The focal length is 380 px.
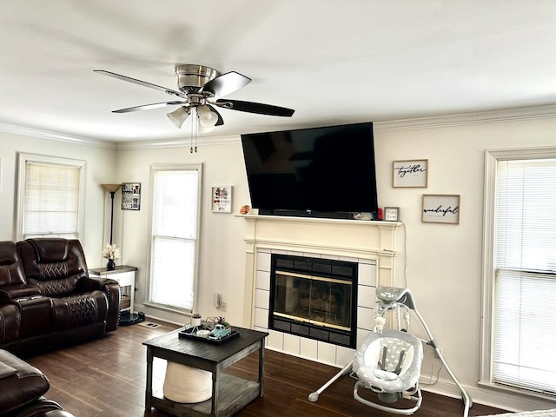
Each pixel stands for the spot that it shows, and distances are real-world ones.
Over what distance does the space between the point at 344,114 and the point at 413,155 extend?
0.76m

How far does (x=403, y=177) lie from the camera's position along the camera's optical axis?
3.61m

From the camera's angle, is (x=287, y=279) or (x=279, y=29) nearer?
(x=279, y=29)

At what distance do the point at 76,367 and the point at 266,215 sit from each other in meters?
2.40

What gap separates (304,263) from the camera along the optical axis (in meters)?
4.20

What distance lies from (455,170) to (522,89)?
2.95ft

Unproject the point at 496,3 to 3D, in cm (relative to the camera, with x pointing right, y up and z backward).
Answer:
(89, 83, -156)

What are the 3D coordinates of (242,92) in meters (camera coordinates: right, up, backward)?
(-0.27, 0.88, -2.91)

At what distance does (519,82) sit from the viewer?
2502mm

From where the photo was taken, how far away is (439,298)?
135 inches

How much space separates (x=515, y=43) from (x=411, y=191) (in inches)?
70.4

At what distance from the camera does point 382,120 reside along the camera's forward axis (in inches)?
144

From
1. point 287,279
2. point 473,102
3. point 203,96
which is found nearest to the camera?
point 203,96

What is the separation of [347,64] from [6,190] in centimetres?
438

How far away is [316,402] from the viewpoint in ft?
10.4

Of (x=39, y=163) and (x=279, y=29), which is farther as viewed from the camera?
(x=39, y=163)

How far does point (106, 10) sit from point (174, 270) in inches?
158

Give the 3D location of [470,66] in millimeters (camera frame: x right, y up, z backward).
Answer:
(1129, 833, -2246)

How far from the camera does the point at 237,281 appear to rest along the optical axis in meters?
4.66

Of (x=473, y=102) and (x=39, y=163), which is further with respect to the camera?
(x=39, y=163)

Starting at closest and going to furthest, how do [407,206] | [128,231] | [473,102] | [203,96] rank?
1. [203,96]
2. [473,102]
3. [407,206]
4. [128,231]

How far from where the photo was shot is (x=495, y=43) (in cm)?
192

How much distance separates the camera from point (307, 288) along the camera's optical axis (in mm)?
4211
